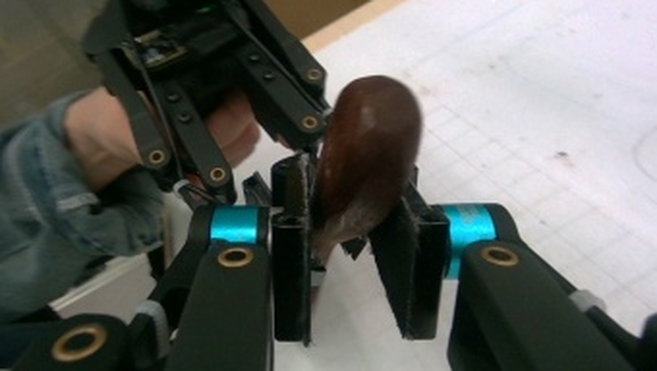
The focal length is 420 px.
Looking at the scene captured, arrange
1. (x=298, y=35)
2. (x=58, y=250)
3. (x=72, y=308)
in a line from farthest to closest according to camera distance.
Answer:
1. (x=298, y=35)
2. (x=72, y=308)
3. (x=58, y=250)

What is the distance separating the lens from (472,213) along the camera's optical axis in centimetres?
8.7

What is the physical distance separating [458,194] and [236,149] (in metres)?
0.14

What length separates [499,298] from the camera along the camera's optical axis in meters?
0.06

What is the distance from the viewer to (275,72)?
6.48 inches

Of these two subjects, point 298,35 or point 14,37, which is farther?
point 14,37

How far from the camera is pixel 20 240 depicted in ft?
0.95

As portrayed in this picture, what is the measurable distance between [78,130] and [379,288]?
19.9 cm

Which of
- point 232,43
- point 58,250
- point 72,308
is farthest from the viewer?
point 72,308

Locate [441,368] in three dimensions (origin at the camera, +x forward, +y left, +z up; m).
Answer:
(0.199, -0.051, -0.084)

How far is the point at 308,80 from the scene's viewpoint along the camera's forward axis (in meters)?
0.17

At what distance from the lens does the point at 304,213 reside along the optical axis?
0.267 ft

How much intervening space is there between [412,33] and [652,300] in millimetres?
321

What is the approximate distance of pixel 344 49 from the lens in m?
0.47

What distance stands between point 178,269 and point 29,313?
0.37 metres

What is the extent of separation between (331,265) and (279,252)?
0.19 metres

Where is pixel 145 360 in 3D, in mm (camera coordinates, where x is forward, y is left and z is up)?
(60, 27, -25)

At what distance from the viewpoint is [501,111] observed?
11.99 inches

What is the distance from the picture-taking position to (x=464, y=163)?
0.28 metres

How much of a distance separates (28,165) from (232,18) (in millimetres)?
185

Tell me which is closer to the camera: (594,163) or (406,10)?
(594,163)

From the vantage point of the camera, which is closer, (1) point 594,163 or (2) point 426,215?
(2) point 426,215

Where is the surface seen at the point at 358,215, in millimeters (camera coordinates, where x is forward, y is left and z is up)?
(90, -6, -6)
